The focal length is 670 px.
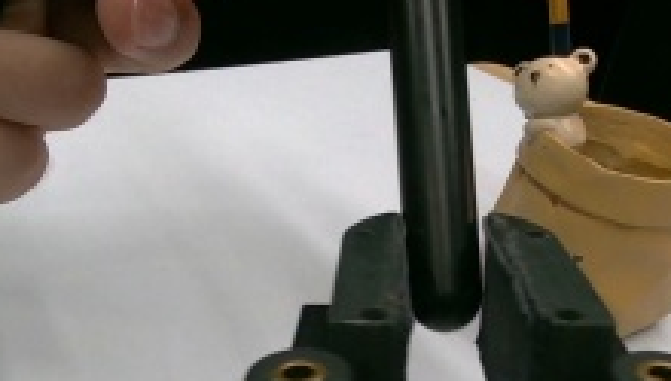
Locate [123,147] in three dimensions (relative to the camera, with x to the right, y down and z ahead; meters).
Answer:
(-0.119, -0.023, 0.390)

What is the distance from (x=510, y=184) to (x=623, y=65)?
4.201 ft

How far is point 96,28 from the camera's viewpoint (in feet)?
0.555

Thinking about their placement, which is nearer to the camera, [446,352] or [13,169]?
[13,169]

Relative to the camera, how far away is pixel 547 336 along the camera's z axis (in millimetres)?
68

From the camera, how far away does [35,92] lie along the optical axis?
152mm

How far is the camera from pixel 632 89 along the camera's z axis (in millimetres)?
1441

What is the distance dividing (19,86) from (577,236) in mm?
185

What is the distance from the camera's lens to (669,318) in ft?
0.905

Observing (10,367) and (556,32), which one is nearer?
(10,367)

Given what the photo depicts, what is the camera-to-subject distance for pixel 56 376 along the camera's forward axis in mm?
225

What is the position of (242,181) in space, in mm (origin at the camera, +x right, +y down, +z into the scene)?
(-49, -4, 365)

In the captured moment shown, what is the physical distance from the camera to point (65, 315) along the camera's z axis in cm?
25.5

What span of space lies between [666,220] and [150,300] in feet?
0.647

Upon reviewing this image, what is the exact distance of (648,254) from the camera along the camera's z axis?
0.770ft

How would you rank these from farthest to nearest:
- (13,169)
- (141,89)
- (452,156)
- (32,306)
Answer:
1. (141,89)
2. (32,306)
3. (13,169)
4. (452,156)

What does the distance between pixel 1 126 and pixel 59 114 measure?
1.3cm

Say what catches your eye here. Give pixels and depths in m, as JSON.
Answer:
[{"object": "black handle", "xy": [431, 111], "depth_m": 0.090}, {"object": "tan cup", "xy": [611, 227], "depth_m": 0.232}]
